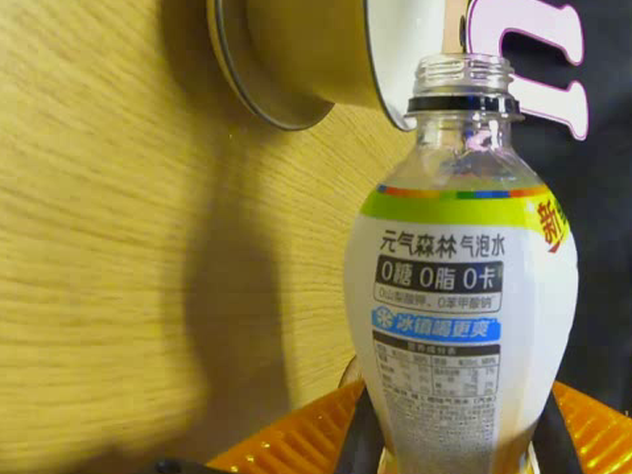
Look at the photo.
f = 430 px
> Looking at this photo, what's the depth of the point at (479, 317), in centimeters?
8.4
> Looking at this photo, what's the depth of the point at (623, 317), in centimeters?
54.6
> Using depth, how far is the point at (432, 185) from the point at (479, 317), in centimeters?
3.6
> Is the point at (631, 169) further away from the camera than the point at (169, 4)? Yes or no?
yes
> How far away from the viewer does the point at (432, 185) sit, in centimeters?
9.4
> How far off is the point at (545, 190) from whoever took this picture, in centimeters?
9.3
